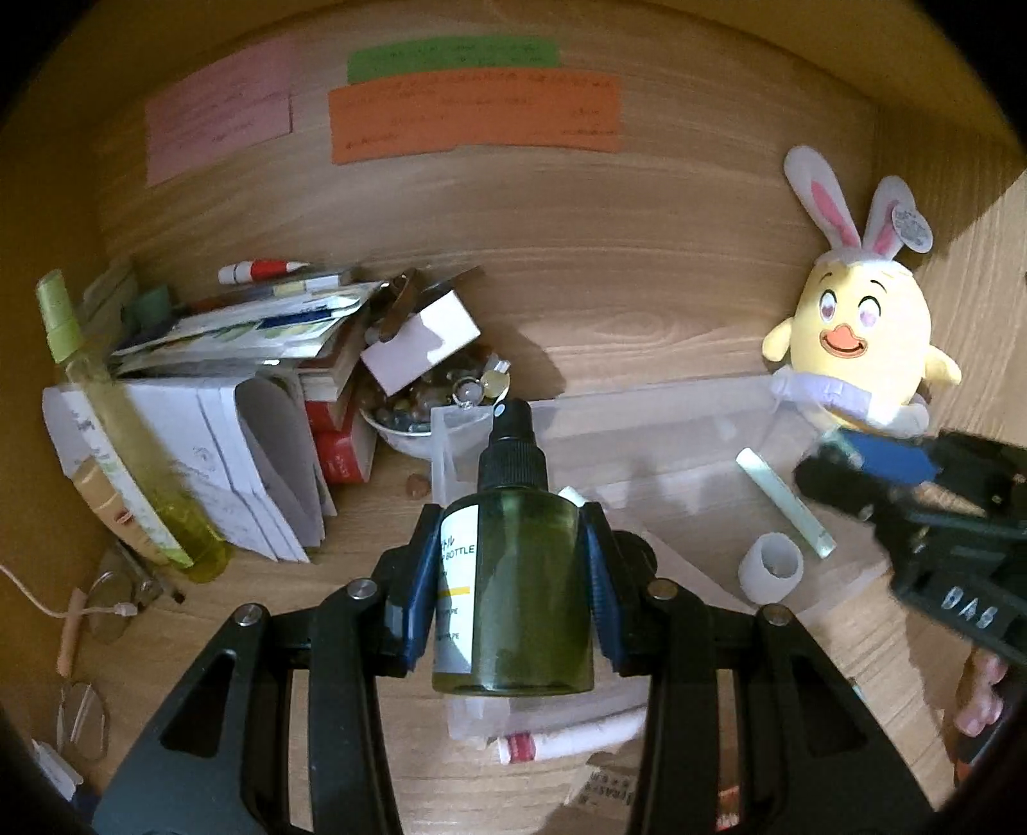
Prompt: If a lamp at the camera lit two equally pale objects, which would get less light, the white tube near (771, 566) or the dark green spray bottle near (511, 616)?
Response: the white tube

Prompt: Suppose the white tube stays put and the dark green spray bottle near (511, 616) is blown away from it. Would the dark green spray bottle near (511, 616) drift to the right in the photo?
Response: no

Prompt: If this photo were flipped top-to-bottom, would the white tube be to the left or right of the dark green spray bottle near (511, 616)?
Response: right

